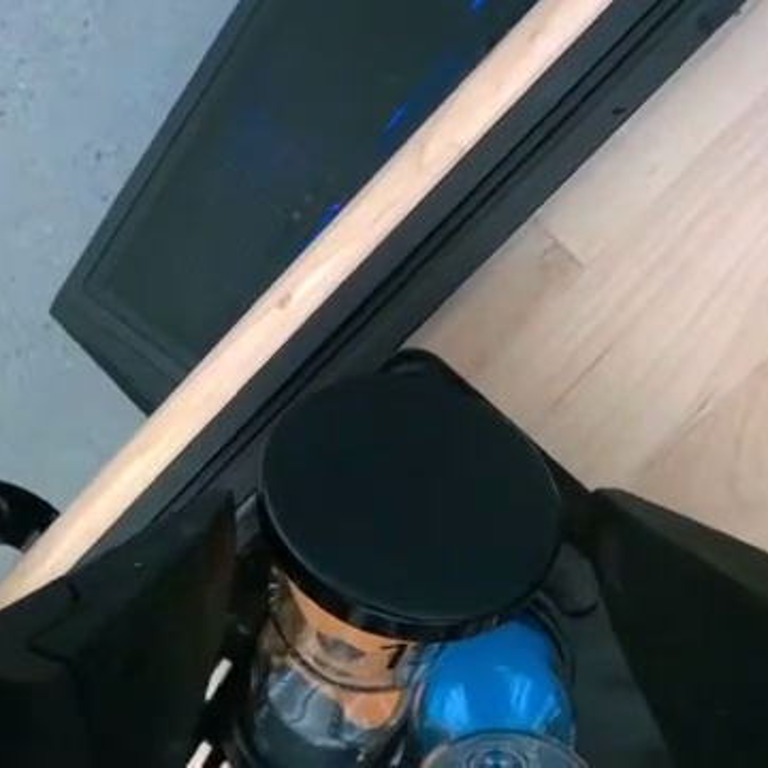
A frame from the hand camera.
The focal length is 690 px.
Need the left-right offset of the round black cap at (402, 502) wrt the fingertips. Reply in plain English.
Roughly 0.2 centimetres left.

How far do you have to raise or lower the gripper, in its own frame, to point straight at the round black cap at (402, 502)? Reply in plain English.
Move 0.7 centimetres up.

